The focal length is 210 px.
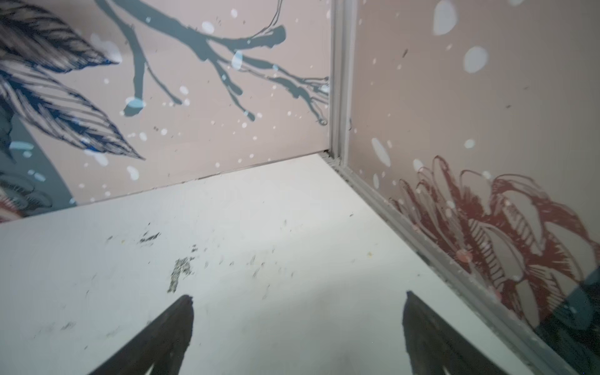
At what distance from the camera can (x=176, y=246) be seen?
0.296 meters

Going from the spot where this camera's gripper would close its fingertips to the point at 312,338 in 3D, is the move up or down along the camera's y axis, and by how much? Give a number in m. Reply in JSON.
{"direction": "down", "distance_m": 0.083}

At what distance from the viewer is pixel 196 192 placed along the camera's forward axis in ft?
1.319

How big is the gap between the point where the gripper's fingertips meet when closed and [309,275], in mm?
163

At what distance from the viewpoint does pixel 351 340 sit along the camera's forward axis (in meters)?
0.192

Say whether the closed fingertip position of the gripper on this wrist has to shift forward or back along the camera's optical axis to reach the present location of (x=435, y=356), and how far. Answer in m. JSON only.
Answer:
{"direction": "back", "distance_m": 0.021}

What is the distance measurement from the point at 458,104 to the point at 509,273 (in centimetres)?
19.0

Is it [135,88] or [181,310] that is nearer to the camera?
[181,310]

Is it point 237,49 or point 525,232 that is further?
point 237,49

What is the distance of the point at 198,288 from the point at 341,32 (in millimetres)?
470

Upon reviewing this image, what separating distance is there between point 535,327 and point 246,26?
1.861ft

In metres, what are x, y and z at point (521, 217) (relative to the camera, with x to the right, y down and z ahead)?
(0.227, 0.032, 0.215)

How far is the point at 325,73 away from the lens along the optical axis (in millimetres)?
467

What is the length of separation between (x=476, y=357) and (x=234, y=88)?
47.1cm

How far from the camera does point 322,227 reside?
31.0 centimetres

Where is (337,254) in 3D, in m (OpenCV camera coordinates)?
(0.050, 0.084, 0.270)

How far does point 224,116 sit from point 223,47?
0.117 metres

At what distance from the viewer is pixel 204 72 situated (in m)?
0.401

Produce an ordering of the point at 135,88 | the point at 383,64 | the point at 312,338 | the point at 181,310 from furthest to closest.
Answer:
the point at 135,88 → the point at 383,64 → the point at 312,338 → the point at 181,310

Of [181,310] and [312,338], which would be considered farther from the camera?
[312,338]

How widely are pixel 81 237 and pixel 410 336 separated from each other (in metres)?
0.445

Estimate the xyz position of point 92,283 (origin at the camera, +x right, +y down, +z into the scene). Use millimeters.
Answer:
(-250, 113, 254)

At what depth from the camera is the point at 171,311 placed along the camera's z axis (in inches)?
3.09

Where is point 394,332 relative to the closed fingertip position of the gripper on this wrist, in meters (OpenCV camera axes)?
(0.090, 0.079, 0.102)

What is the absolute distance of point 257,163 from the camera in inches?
20.18

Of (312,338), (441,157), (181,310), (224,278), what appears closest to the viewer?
(181,310)

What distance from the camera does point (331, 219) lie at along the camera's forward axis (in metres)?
0.322
